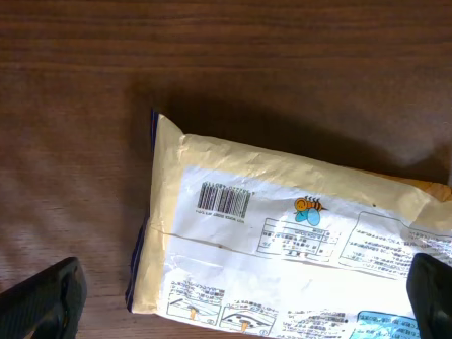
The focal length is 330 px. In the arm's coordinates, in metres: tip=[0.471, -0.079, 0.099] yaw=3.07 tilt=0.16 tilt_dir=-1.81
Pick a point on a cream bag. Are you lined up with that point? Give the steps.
Cream bag: pixel (350, 192)
Spot straight below the gripper: (243, 182)
Offset right in the picture ≈ 0.055 m
Offset up in the picture ≈ -0.006 m
Picture right, in the arm's axes = (cos(yaw), sin(yaw)) = (cos(3.07), sin(3.07)) = (-0.997, 0.072)
Picture up, in the arm's axes = (-sin(yaw), cos(yaw)) = (-0.072, -0.997)
Move = offset right × picture right + offset up × picture up = 0.055 × (-0.997, 0.072) + (-0.006) × (-0.072, -0.997) = (-0.054, 0.010) m
Target = tip + move = (0.471, -0.079) + (-0.054, 0.010) = (0.417, -0.069) m
Length of the move = √((-0.054)² + 0.010²) = 0.055 m
Lined up (within 0.02 m)? 0.055 ≥ 0.02, so no
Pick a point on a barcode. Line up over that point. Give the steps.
Barcode: pixel (227, 199)
Spot straight below the gripper: (243, 182)
Offset right in the picture ≈ -0.008 m
Offset up in the picture ≈ -0.010 m
Picture right, in the arm's axes = (cos(yaw), sin(yaw)) = (cos(3.07), sin(3.07)) = (-0.997, 0.072)
Picture up, in the arm's axes = (-sin(yaw), cos(yaw)) = (-0.072, -0.997)
Move = offset right × picture right + offset up × picture up = -0.008 × (-0.997, 0.072) + (-0.010) × (-0.072, -0.997) = (0.009, 0.009) m
Target = tip + move = (0.471, -0.079) + (0.009, 0.009) = (0.480, -0.070) m
Length of the move = √(0.009² + 0.009²) = 0.013 m
Lined up before moving (within 0.02 m)? 0.013 < 0.02, so yes
